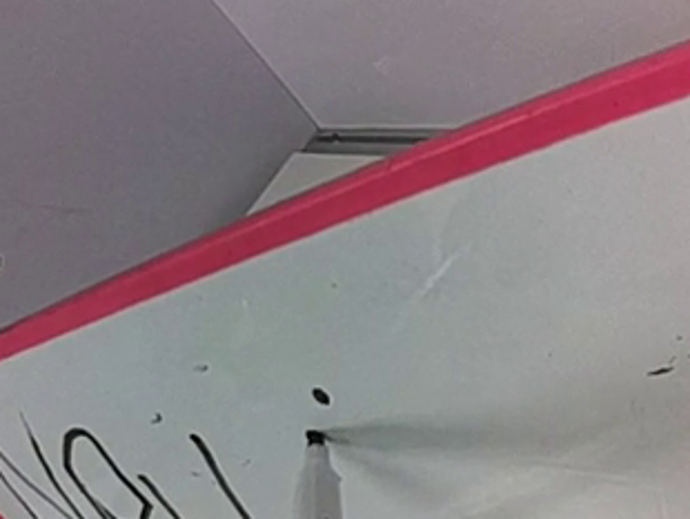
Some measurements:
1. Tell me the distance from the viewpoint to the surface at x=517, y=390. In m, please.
0.132
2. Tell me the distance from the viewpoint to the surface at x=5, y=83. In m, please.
0.636
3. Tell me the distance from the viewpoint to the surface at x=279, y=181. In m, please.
0.800
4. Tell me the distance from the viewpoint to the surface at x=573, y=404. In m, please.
0.130
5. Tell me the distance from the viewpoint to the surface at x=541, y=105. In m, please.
0.105
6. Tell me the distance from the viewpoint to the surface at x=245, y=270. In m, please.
0.134
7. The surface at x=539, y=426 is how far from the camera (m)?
0.134
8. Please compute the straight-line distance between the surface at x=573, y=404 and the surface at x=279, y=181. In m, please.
0.687
